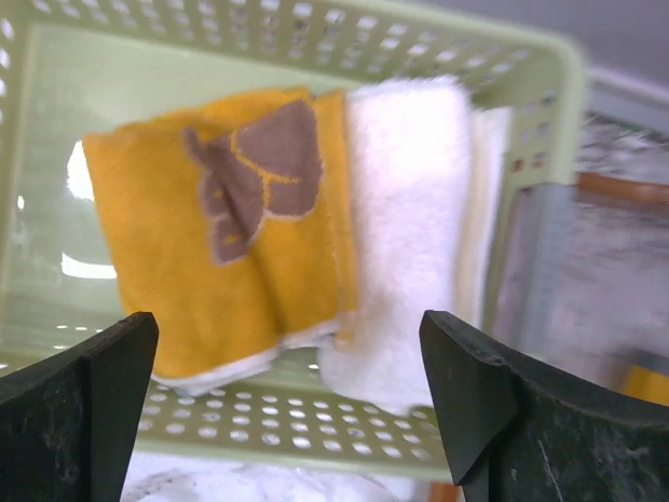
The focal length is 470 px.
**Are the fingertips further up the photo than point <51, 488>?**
Yes.

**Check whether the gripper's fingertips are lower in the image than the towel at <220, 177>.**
Yes.

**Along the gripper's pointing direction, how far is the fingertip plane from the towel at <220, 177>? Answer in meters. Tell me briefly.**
The approach-axis offset between the TCP and the towel at <220, 177> is 0.117m.

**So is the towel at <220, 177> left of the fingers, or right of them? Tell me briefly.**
In this image, the towel at <220, 177> sits on the gripper's left.

